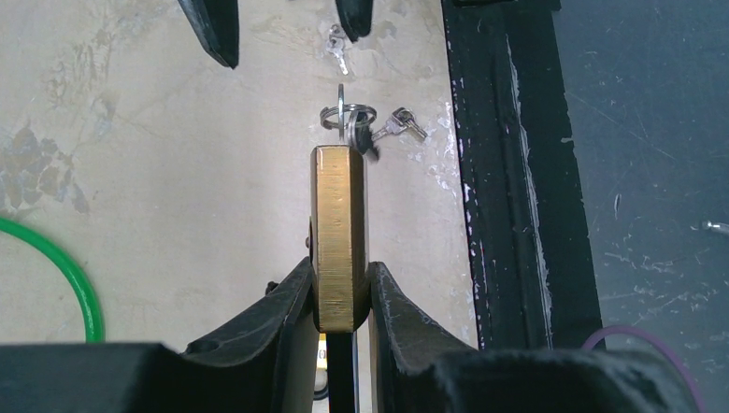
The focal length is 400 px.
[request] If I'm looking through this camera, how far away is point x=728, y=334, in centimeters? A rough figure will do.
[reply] approximately 35 cm
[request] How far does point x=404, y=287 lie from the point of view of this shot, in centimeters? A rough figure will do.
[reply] approximately 37 cm
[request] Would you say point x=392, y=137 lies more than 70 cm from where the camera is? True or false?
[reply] false
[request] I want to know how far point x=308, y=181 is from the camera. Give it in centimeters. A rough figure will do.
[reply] approximately 39 cm
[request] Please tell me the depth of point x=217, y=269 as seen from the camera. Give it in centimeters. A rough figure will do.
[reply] approximately 37 cm
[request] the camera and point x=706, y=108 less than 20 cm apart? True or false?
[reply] false
